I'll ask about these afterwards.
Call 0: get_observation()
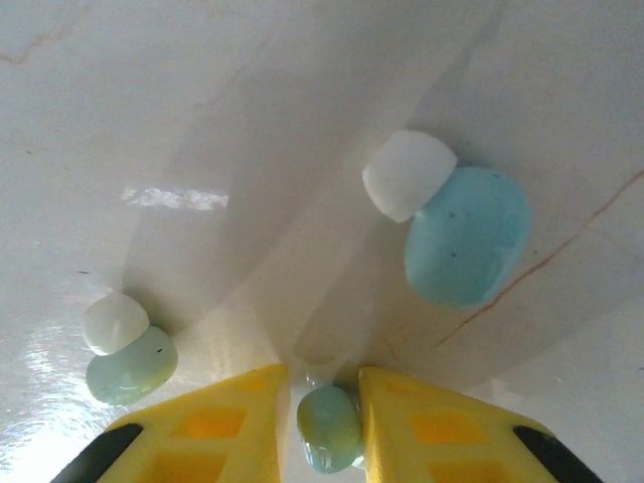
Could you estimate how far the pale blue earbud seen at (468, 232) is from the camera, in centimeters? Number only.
5.0

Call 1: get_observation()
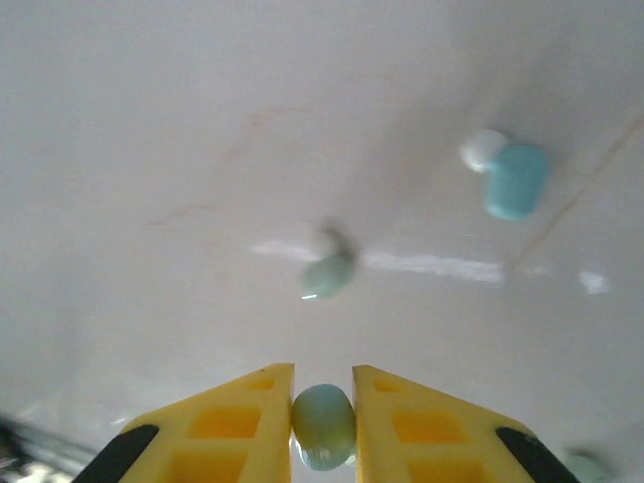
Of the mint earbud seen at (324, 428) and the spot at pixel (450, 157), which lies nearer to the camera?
mint earbud seen at (324, 428)

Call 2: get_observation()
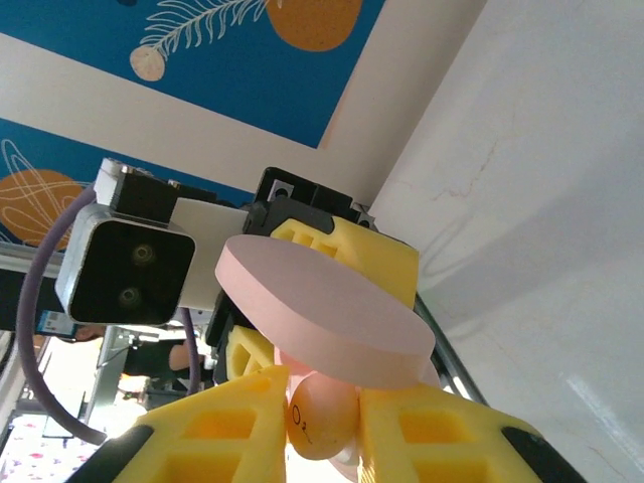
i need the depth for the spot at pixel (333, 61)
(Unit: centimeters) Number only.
65.2

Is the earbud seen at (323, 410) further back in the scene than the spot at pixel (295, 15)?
no

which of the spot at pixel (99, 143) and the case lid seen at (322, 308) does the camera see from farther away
spot at pixel (99, 143)

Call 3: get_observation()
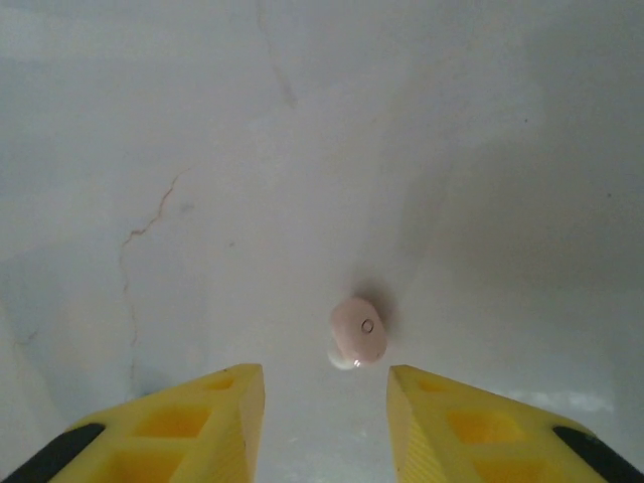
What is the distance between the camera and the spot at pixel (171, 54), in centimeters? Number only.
13.3

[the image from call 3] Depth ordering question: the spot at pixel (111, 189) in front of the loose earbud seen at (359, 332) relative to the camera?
no

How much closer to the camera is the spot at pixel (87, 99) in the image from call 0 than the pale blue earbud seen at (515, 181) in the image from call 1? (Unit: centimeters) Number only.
5.0

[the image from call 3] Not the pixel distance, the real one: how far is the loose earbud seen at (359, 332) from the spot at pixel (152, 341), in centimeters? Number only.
13.9

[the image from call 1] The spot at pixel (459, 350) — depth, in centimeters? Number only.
15.3

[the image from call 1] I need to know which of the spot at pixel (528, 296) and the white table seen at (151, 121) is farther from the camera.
white table seen at (151, 121)

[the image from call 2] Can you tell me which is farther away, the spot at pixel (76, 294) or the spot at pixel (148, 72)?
spot at pixel (148, 72)

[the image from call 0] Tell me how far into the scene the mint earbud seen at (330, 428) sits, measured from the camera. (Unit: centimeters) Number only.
8.3

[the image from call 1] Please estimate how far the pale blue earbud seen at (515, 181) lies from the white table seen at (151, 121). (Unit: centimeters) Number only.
13.6

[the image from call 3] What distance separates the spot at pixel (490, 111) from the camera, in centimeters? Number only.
9.1

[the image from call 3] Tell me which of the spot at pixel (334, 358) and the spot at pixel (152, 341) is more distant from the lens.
spot at pixel (152, 341)

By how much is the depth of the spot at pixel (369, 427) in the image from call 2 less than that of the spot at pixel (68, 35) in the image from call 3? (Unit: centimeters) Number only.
9.1

